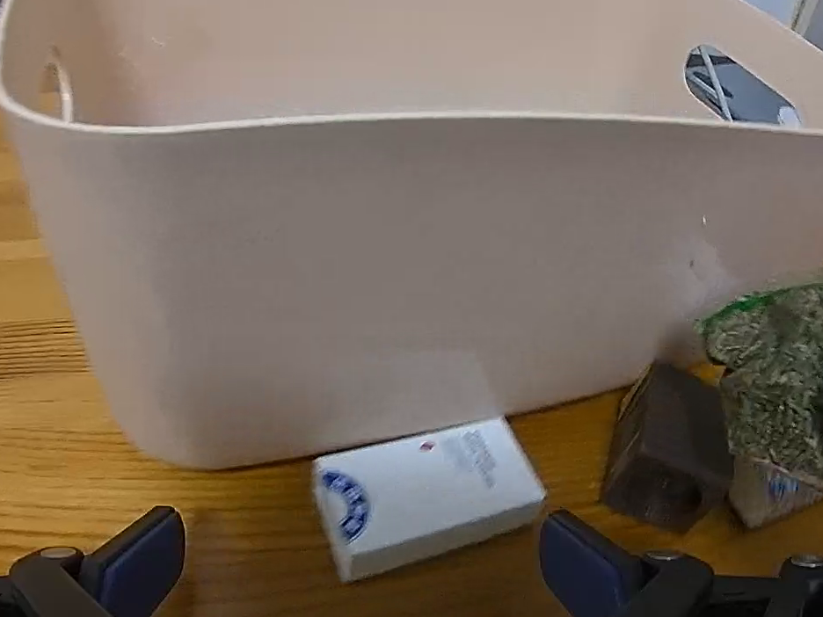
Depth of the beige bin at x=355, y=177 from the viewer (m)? 0.107 meters
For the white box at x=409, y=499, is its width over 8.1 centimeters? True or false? false
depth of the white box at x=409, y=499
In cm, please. 17.3 centimeters
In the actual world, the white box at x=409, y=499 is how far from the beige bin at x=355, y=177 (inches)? 3.8 inches
